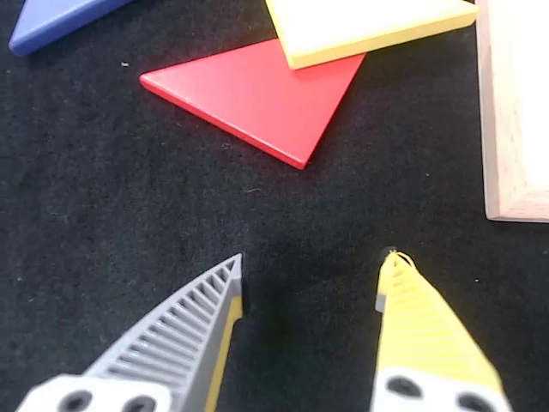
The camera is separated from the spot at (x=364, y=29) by 13.4 cm.
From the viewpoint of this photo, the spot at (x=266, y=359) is 13.4 cm away.
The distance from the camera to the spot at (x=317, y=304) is 13.7 cm.
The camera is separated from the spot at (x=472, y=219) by 14.0 cm.
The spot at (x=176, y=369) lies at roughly 8.1 cm from the camera.
